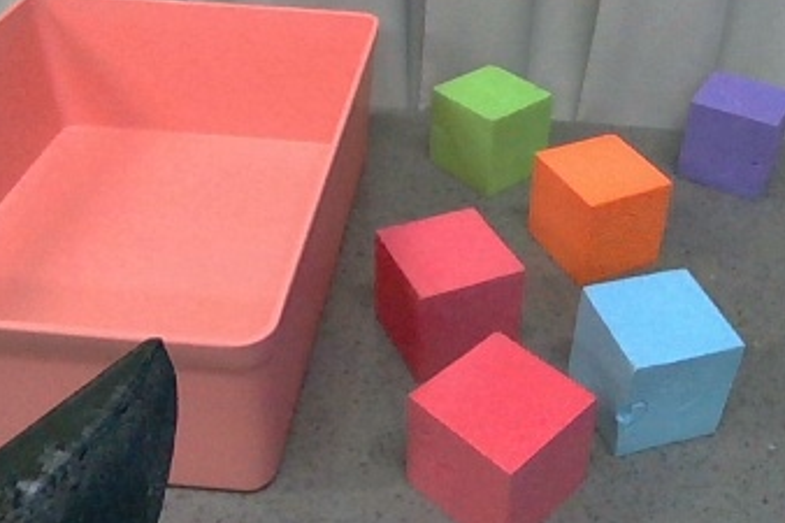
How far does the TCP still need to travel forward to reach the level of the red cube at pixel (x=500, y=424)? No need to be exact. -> 8 in
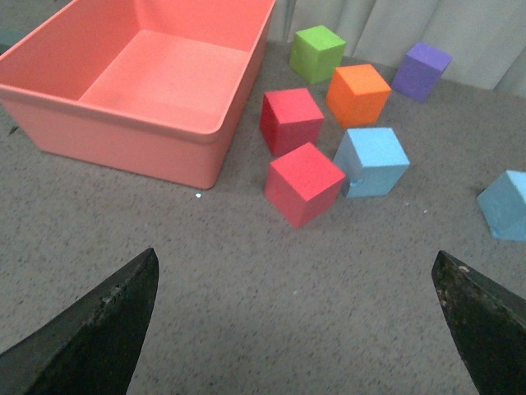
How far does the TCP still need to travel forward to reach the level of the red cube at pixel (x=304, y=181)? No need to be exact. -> 9 in
